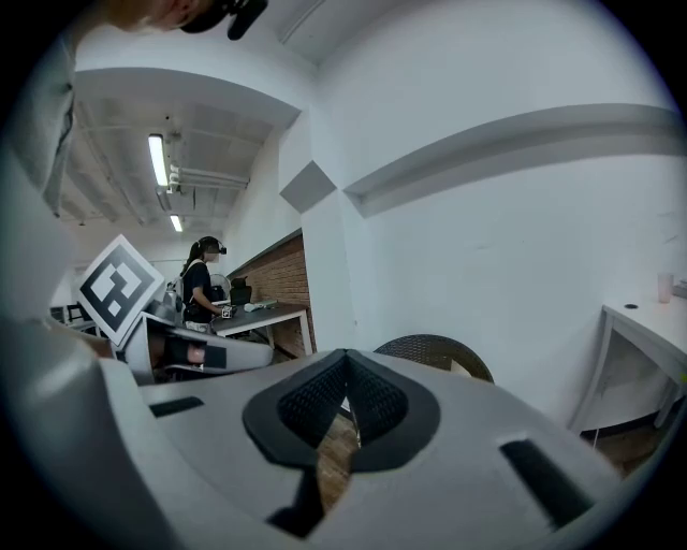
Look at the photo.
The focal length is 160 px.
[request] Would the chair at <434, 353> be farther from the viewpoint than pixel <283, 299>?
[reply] no
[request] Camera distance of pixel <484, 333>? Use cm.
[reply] 54.7
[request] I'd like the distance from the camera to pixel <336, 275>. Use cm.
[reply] 89.2
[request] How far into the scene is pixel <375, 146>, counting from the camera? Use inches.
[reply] 26.8
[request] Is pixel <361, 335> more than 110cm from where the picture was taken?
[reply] no
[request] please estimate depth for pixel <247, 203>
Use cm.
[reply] 237.7
